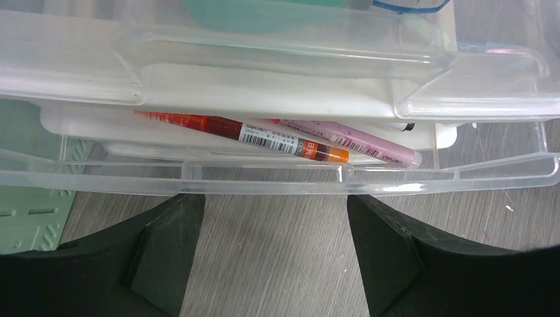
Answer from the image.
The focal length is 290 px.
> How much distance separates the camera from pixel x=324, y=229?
About 229 millimetres from the camera.
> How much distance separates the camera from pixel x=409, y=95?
About 100 millimetres from the camera.
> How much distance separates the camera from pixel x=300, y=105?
About 95 millimetres from the camera.
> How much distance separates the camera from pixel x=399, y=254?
About 87 millimetres from the camera.
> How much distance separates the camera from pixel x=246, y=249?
About 218 millimetres from the camera.
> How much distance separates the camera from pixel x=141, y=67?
About 94 millimetres from the camera.
